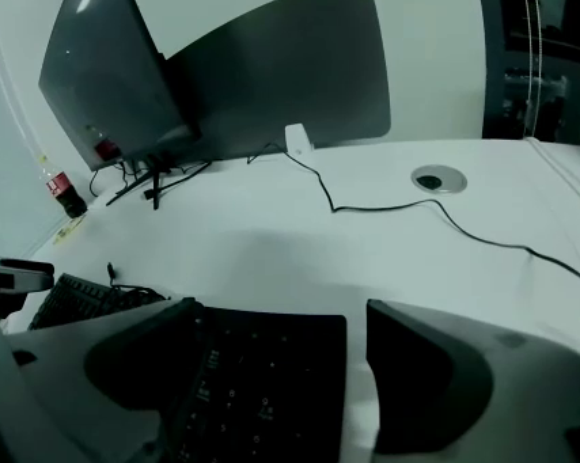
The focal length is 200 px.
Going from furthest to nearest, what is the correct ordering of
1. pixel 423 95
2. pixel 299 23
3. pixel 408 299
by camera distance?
pixel 423 95 → pixel 299 23 → pixel 408 299

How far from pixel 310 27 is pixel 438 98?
8.46 inches

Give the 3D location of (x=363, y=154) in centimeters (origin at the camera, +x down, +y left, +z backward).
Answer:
(-12.2, -12.0, -30.9)

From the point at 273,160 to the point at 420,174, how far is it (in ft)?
0.828

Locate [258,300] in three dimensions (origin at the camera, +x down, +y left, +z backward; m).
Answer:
(0.059, 0.026, -0.171)

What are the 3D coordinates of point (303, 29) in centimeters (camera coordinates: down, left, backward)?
(-27.8, -2.4, -20.7)

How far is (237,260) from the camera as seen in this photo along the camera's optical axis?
0.694 ft

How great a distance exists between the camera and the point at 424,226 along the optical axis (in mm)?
180

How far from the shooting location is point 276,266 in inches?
7.60

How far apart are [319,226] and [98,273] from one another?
0.346 metres

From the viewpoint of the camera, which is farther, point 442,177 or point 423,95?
point 423,95

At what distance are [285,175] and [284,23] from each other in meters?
0.232

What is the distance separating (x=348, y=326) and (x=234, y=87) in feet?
1.261

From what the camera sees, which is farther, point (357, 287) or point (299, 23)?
point (299, 23)

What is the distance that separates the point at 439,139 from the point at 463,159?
0.073 m

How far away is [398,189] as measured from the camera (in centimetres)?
22.6

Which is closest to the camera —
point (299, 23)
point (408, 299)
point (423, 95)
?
point (408, 299)

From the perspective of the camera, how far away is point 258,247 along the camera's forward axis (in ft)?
0.712

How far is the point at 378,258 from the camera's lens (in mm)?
171

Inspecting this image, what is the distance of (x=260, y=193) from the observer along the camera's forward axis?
11.77 inches

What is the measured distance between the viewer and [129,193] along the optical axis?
506mm

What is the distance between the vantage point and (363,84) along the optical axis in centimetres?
24.6

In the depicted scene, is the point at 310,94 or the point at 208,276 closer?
the point at 208,276
